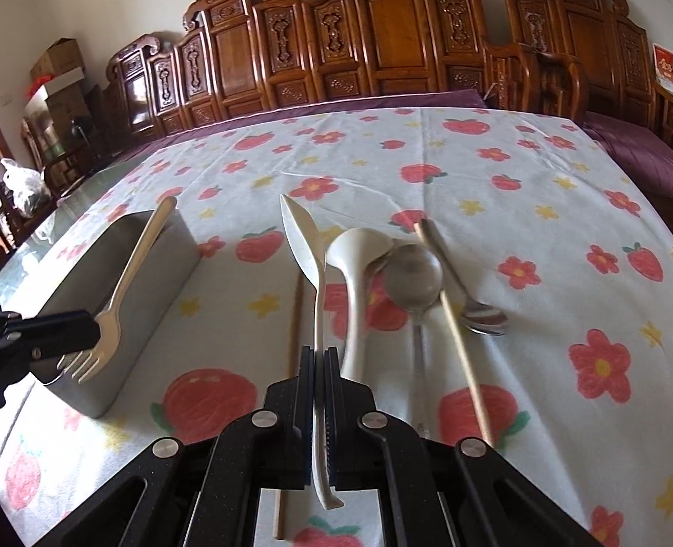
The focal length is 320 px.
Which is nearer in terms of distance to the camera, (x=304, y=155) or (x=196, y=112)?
(x=304, y=155)

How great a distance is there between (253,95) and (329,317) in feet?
4.348

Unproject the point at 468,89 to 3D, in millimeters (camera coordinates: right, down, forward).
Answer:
(499, -686, 961)

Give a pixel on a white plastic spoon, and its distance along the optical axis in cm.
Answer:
(306,261), 15.3 cm

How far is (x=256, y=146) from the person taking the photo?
1.697ft

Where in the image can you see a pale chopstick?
(454,323)

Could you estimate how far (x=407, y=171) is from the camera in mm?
350

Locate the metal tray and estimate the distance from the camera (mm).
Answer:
(134, 313), 214 mm

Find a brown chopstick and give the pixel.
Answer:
[291,369]

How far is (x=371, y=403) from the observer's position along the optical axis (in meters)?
0.091

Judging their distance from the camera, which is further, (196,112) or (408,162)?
(196,112)

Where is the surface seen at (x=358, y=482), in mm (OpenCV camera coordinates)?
(6, 51, 66)

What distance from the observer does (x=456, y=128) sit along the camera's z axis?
1.438 ft

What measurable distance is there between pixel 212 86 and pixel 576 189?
1.490 metres

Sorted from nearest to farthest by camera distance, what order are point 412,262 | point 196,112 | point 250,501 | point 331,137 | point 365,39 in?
1. point 250,501
2. point 412,262
3. point 331,137
4. point 365,39
5. point 196,112

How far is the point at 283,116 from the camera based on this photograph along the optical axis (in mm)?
1047

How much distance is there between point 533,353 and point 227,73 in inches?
59.68

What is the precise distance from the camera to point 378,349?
19.3 centimetres

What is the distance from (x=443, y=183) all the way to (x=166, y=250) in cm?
28.4

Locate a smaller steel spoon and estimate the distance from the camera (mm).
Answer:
(480, 320), 184 mm

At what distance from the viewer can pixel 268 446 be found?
0.232 feet

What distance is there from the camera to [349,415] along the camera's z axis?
8.4cm
